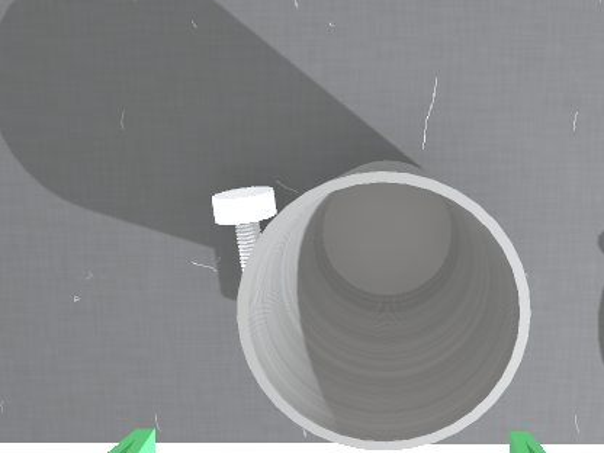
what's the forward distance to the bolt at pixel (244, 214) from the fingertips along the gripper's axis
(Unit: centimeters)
14.4 cm
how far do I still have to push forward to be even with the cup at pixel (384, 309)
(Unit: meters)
0.151 m
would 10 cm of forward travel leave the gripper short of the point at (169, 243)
yes
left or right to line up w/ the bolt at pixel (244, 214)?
left
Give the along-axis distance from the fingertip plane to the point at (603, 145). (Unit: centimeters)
16.6 cm
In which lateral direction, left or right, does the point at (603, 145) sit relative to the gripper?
right
